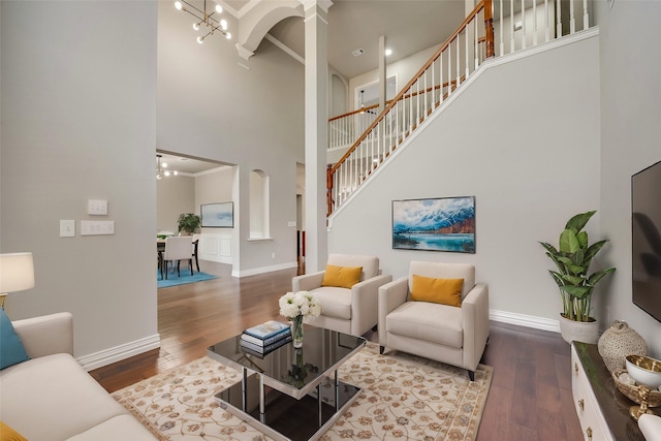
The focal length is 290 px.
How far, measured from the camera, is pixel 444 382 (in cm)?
222

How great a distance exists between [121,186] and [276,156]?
4624 mm

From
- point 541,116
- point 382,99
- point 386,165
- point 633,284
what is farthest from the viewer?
point 382,99

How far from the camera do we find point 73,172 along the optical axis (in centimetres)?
240

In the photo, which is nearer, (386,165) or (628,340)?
(628,340)

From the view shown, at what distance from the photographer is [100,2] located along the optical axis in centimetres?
254

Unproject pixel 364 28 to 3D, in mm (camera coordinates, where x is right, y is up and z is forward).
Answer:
(741, 4242, 6430)

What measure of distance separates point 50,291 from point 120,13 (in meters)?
2.50

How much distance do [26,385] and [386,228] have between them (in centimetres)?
383

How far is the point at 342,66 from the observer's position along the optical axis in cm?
804

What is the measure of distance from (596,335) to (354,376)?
7.34 feet

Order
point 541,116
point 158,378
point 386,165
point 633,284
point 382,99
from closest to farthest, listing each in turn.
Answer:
1. point 633,284
2. point 158,378
3. point 541,116
4. point 386,165
5. point 382,99

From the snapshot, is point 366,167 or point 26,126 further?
point 366,167

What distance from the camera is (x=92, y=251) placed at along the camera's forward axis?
251 centimetres

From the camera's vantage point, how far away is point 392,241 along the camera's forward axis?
4.29 m

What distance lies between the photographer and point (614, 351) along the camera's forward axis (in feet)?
5.18

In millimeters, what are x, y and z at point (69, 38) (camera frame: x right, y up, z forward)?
(-2141, 1492, 2391)

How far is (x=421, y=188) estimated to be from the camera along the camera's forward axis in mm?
4047

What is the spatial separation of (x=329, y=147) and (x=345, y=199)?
10.3 ft

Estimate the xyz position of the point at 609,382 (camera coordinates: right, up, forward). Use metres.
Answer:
(1.46, -0.85, 1.52)

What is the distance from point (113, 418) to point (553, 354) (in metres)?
3.25

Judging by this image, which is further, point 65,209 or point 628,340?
point 65,209

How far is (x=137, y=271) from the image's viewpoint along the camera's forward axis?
277cm
